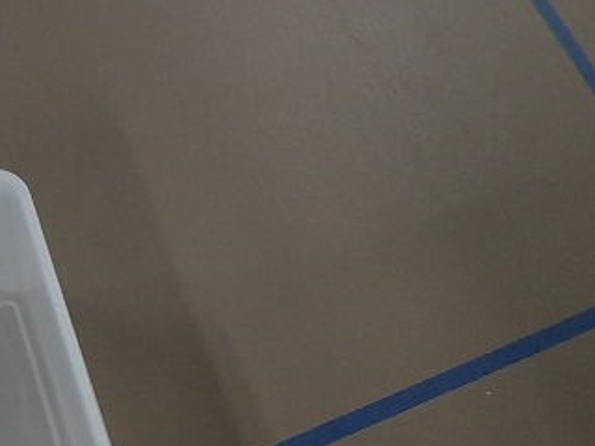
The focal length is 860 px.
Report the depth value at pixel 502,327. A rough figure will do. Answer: Around 44 centimetres
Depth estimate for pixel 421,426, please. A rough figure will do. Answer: Around 41 centimetres
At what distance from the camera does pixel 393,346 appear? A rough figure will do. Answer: Around 42 centimetres
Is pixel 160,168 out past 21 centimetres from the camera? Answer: Yes
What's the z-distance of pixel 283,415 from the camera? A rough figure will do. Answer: Around 39 centimetres
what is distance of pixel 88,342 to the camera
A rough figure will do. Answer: Around 39 centimetres
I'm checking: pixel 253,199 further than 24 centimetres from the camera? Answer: Yes
